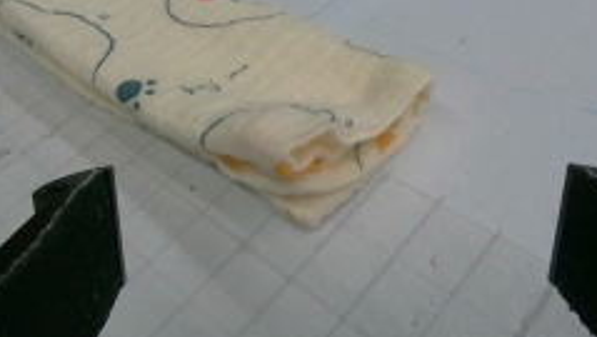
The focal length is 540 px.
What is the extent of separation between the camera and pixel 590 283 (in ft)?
0.29

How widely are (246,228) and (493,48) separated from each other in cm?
11.8

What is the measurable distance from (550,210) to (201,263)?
0.348 feet

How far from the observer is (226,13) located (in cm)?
21.0

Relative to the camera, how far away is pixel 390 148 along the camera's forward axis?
0.18 metres

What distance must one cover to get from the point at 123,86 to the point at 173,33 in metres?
0.04

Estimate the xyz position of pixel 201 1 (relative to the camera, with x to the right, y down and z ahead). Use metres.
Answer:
(-0.039, -0.067, 0.216)

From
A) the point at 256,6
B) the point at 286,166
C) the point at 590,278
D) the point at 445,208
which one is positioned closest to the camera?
the point at 590,278

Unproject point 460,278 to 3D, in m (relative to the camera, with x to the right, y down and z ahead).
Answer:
(0.045, 0.031, 0.153)

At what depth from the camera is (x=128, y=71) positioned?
19.0 cm

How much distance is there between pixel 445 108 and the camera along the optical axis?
194mm

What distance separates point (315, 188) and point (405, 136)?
1.61 inches

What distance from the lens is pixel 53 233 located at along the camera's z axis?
78 millimetres

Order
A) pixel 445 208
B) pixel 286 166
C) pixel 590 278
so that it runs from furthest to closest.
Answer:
pixel 445 208 → pixel 286 166 → pixel 590 278

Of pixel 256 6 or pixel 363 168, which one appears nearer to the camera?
pixel 363 168

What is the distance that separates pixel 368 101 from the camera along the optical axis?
0.18 m

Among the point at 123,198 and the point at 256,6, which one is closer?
the point at 123,198

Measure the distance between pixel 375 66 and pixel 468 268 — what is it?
72 millimetres

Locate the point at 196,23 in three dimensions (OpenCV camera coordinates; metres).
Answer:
(-0.040, -0.056, 0.210)

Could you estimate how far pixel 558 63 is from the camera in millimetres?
201

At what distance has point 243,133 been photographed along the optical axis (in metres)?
0.15

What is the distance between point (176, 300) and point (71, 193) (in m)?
0.08

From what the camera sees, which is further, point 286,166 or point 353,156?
point 353,156
